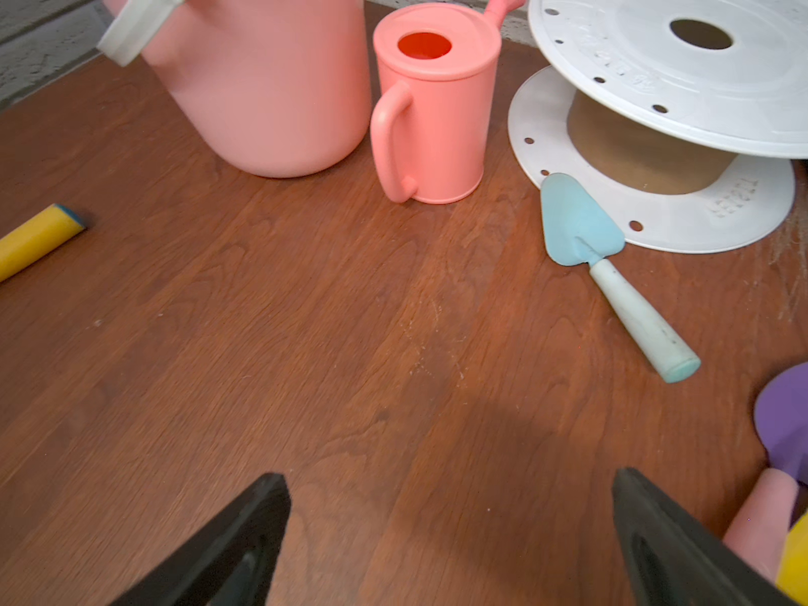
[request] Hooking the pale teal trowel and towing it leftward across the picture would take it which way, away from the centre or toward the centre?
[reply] toward the centre
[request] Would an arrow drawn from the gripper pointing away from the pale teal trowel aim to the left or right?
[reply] left
